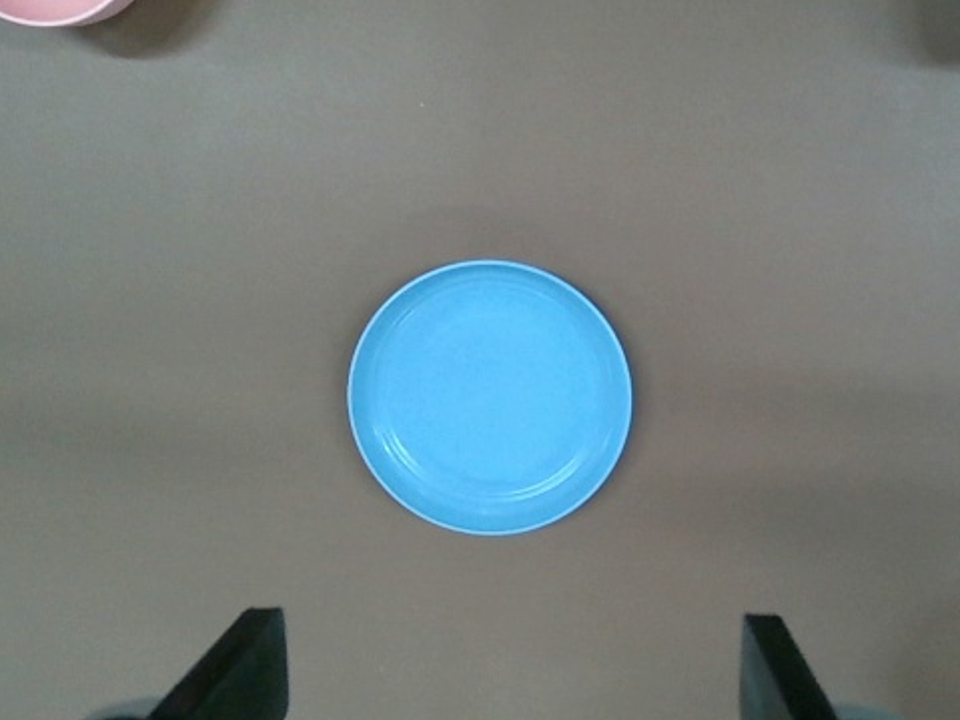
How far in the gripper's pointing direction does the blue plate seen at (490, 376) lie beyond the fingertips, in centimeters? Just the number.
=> 39.6
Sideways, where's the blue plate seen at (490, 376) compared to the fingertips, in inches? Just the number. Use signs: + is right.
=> -1.7
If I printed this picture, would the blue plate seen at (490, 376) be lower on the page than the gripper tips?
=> no
